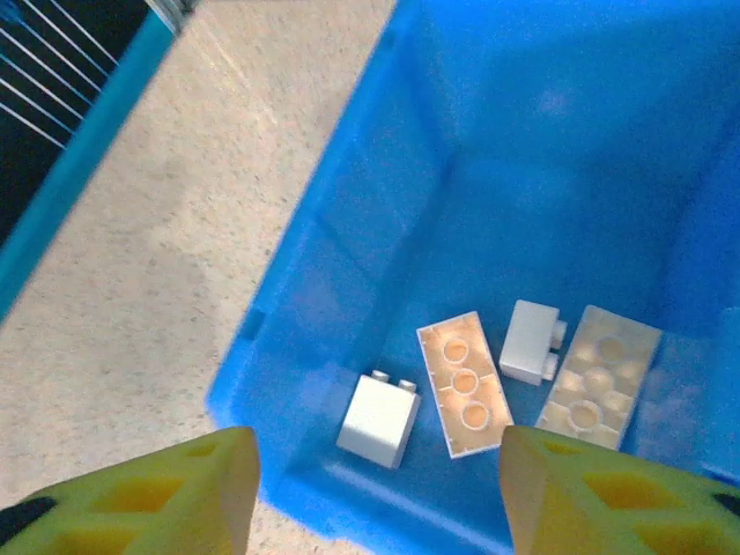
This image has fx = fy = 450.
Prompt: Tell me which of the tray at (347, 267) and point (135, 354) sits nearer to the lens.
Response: The tray at (347, 267), by the look of it.

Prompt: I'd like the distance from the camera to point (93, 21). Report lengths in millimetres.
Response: Its depth is about 460 mm.

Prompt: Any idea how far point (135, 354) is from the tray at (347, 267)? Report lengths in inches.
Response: Straight line: 8.1 in.

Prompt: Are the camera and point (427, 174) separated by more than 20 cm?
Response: yes

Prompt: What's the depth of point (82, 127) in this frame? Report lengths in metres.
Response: Point (82, 127) sits about 0.470 m away.

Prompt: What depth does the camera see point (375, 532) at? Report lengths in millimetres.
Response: Approximately 178 mm.

